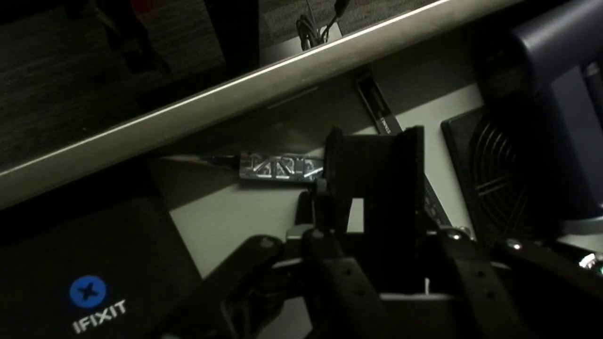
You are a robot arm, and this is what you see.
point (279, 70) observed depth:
18.9 cm
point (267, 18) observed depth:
110.2 cm
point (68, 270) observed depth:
22.7 cm
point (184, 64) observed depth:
108.8 cm
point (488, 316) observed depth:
7.8 cm
